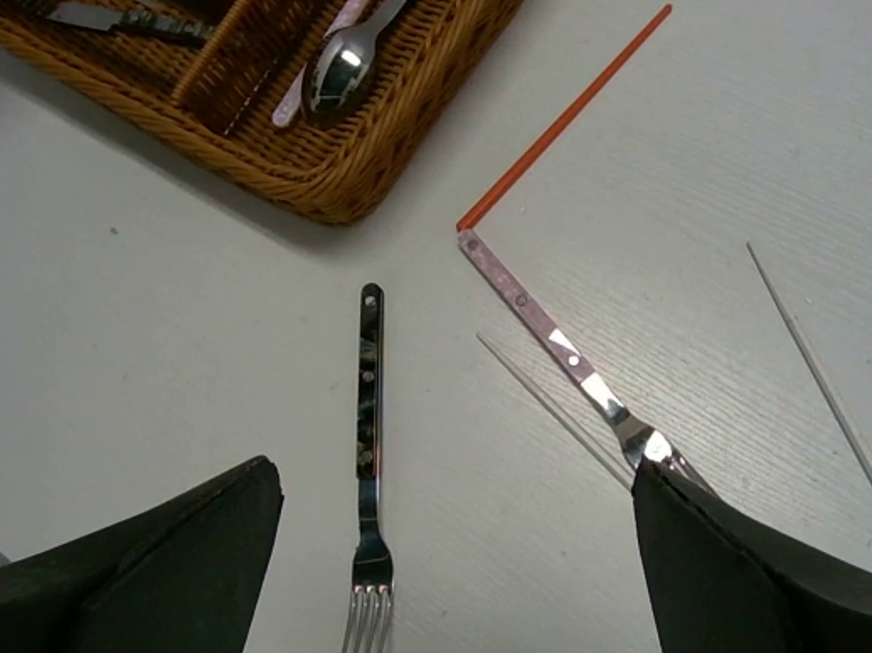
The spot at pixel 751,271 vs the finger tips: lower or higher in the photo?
Higher
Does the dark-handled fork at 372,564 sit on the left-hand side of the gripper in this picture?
Yes
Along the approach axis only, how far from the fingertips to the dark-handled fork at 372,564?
7.8 cm
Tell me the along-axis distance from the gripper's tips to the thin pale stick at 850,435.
11.6 cm
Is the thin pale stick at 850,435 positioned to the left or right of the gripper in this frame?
Right
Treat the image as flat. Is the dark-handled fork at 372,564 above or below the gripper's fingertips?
Below
